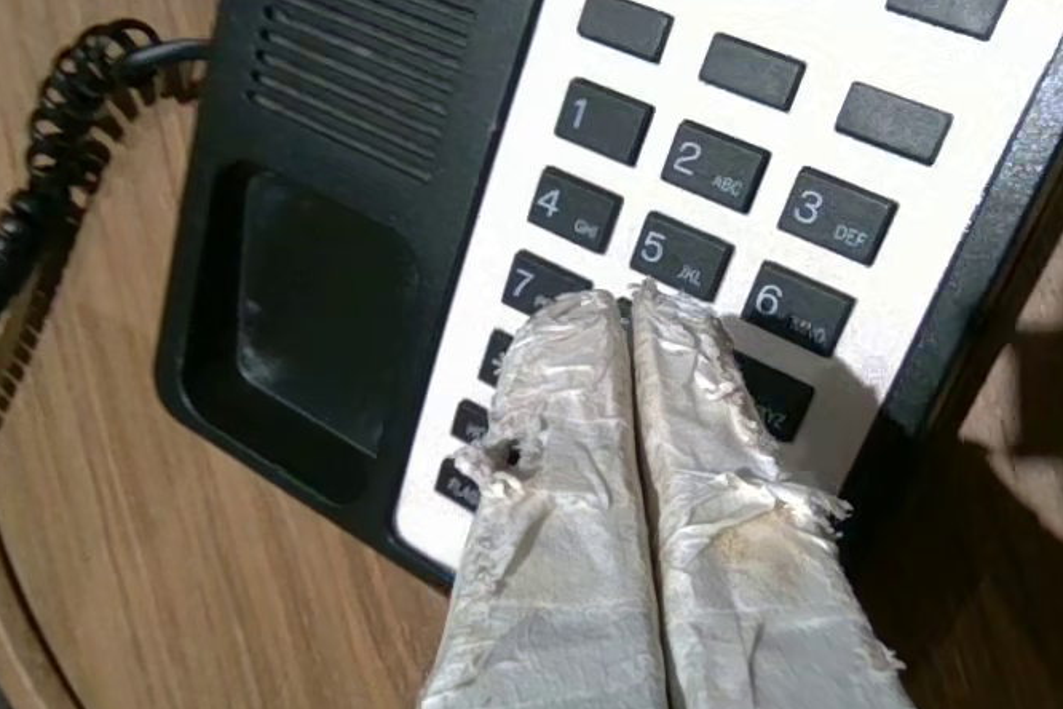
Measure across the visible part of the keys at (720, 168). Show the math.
Real size ≈ 1.4 cm
Opposite edges: (671, 149), (757, 183)
Size in pixels = sqrt((757 - 671)^2 + (183 - 149)^2) = 92 px
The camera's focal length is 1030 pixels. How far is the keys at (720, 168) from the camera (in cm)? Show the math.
Distance from the camera = focal length * real size / size in pixels = 1030 * 1.4 / 92 = 15.7 cm
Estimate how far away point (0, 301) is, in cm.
27.1
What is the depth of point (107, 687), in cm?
28.8
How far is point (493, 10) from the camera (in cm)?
16.4
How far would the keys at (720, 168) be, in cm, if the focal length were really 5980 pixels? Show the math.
Distance from the camera = focal length * real size / size in pixels = 5980 * 1.4 / 92 = 91.0 cm
